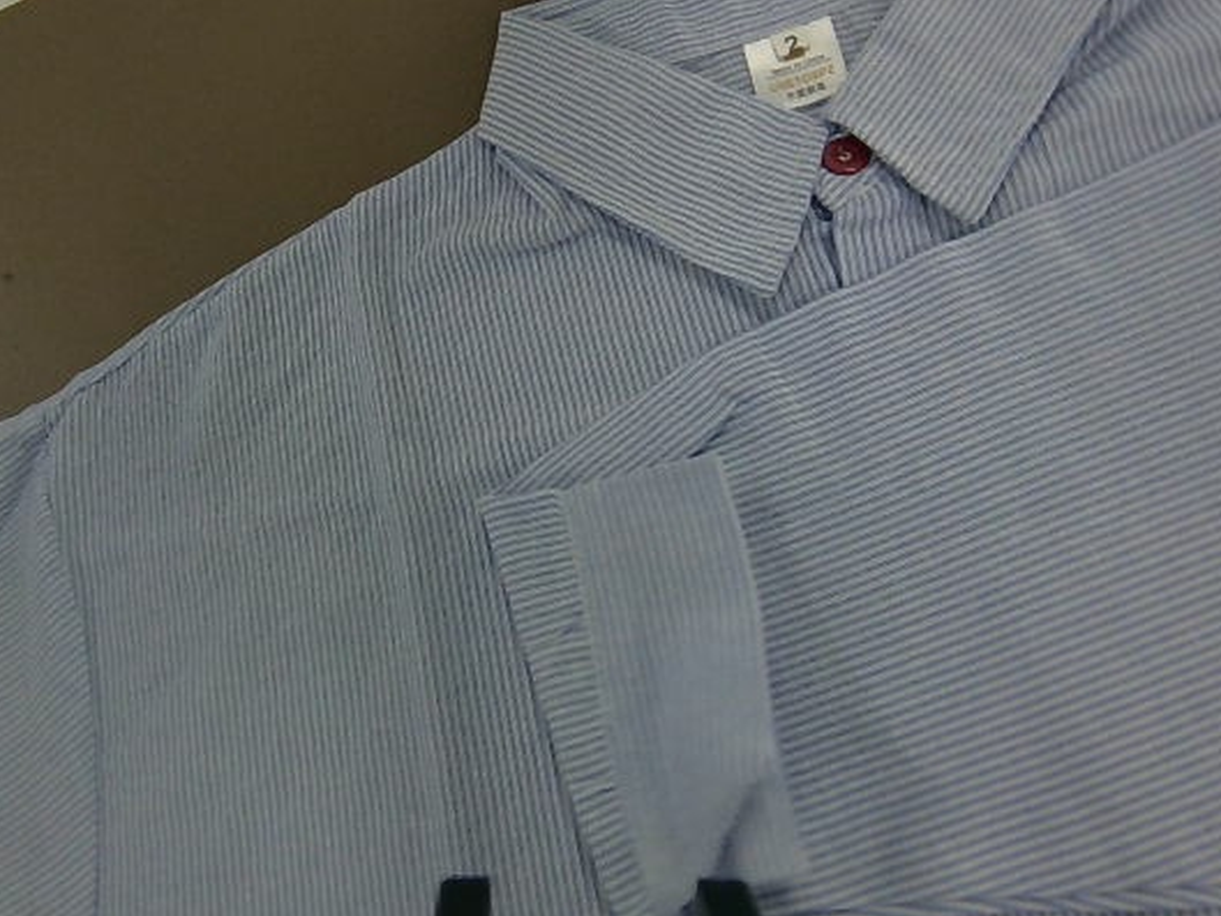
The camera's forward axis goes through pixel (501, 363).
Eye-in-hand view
Query: I need the 3D location of the size tag in the camera's coordinate frame (x right, y down, z forward). What is it in cm?
Result: (8.7, -8.6, 31.0)
